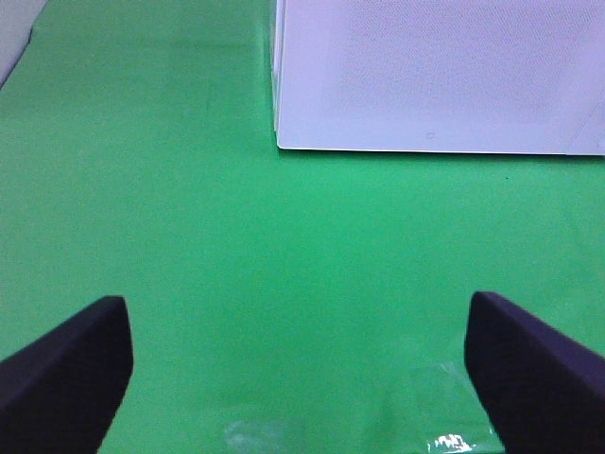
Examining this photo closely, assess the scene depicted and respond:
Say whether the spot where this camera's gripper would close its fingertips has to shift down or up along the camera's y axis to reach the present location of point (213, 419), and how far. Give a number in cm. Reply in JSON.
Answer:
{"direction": "down", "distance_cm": 11.8}

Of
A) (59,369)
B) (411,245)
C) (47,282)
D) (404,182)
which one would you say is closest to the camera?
(59,369)

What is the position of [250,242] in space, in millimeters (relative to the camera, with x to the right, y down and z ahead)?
(-47, 34, 438)

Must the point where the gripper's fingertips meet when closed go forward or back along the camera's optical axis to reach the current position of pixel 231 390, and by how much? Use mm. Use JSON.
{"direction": "forward", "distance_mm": 225}

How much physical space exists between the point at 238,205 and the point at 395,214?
15.9 centimetres

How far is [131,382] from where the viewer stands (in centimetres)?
34.5

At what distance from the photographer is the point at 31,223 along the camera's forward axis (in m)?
0.44

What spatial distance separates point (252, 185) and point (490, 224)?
0.24 meters

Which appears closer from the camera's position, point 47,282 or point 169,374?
point 169,374

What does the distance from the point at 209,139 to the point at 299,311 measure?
240 millimetres

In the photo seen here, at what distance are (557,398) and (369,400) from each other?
0.28 m

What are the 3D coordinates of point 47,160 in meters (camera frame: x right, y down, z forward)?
(-0.265, -0.048, 0.494)

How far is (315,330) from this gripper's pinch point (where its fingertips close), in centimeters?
27.1

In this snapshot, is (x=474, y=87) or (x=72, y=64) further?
(x=72, y=64)

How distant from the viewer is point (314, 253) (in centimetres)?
43.3

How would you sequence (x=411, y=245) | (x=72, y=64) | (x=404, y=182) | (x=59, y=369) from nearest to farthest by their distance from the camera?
1. (x=59, y=369)
2. (x=411, y=245)
3. (x=404, y=182)
4. (x=72, y=64)

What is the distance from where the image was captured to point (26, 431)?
76 millimetres

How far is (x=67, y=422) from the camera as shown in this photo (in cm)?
9.0

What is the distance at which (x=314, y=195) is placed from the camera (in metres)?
0.48

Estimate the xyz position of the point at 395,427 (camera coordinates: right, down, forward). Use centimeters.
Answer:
(6.8, 15.8, 33.6)

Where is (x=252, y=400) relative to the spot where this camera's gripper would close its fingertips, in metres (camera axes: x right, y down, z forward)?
(-0.035, 0.110, 0.221)

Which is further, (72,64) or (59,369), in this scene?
(72,64)

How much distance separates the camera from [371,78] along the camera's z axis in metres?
0.45

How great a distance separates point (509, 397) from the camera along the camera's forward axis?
10.2 cm

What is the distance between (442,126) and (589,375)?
0.45 m

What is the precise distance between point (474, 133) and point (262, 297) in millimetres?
292

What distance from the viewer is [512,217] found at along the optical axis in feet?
1.58
